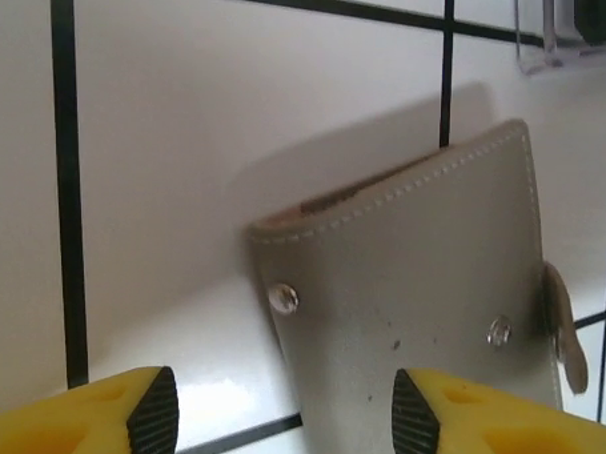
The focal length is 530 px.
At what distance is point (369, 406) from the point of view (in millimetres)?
123

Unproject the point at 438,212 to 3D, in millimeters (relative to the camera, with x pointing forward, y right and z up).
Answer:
(123, 31, 3)

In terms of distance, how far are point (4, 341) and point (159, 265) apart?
31 mm

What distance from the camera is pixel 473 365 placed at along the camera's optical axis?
0.461 feet

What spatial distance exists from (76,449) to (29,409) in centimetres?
1.3

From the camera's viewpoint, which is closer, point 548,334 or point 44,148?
point 44,148

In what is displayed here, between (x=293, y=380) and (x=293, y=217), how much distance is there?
0.038 meters

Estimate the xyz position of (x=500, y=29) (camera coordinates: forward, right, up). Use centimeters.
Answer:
(15.5, 5.8, 5.8)

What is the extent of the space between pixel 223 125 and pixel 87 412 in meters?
0.061

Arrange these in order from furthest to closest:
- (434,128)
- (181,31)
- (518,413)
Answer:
1. (434,128)
2. (181,31)
3. (518,413)

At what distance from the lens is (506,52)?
15.8 centimetres

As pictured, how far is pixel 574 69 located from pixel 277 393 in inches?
5.65

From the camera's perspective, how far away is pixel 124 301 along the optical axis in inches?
4.05

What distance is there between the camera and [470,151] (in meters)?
0.127

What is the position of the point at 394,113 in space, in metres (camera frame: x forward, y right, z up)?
(0.136, 0.024, 0.029)

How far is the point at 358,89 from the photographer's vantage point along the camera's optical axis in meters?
0.128

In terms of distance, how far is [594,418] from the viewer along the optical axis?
8.72 inches

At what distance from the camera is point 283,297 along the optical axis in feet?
0.369

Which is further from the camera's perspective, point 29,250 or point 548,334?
point 548,334

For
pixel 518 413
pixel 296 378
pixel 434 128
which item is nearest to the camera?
pixel 518 413

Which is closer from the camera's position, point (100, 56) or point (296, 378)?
point (100, 56)

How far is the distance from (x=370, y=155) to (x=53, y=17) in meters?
0.078

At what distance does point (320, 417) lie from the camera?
0.123 m
